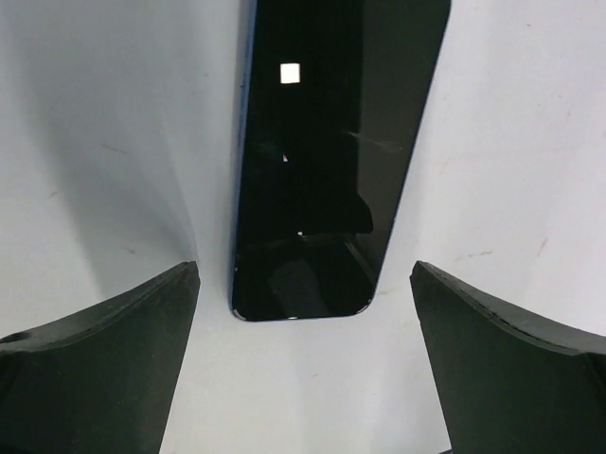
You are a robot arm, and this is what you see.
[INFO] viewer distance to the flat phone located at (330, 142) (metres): 0.15
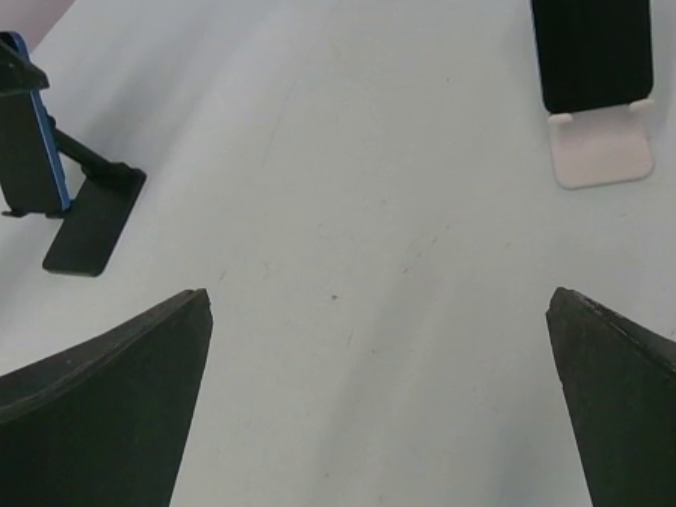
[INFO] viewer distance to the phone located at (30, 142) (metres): 0.50
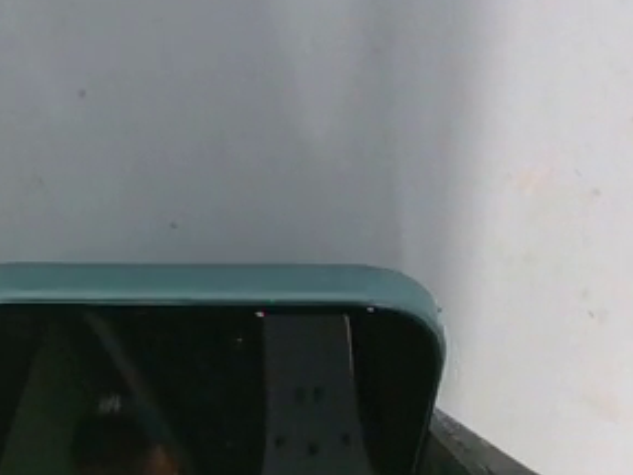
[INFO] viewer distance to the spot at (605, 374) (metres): 0.16
